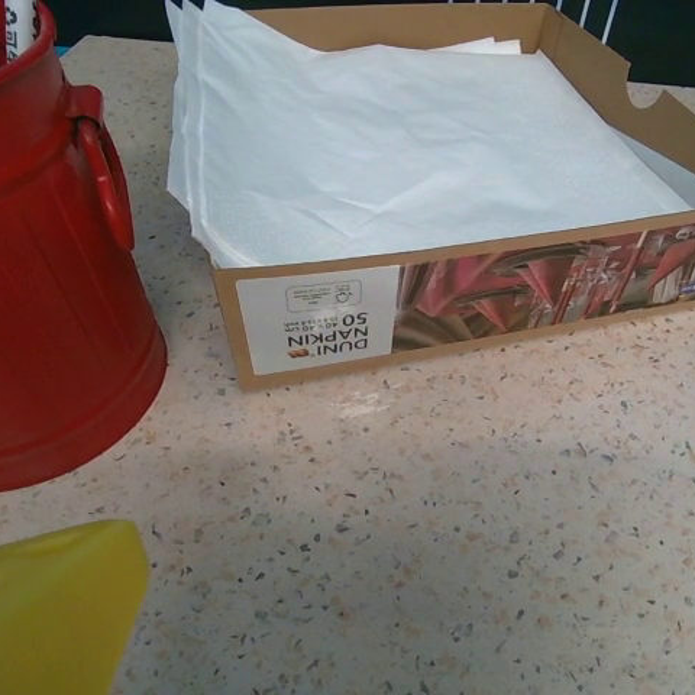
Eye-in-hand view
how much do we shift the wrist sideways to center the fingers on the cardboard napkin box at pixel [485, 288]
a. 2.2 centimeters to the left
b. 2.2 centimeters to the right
b
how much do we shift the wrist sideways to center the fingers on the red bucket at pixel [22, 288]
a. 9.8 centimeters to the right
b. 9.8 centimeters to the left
b
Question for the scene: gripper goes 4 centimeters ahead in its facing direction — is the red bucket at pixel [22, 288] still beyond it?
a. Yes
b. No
a
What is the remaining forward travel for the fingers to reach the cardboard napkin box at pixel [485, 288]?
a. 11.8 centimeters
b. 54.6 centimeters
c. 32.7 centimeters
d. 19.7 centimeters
a
